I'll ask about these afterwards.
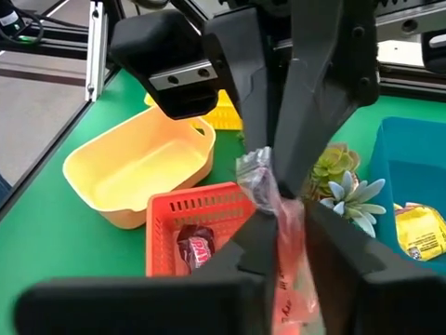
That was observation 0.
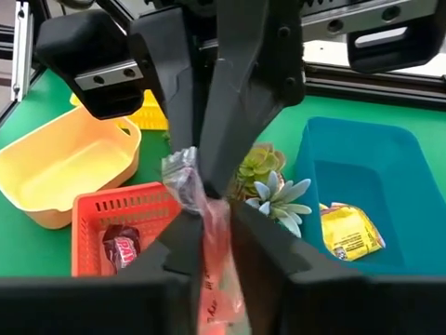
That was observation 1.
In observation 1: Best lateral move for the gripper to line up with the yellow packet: right.
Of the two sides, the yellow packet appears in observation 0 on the right.
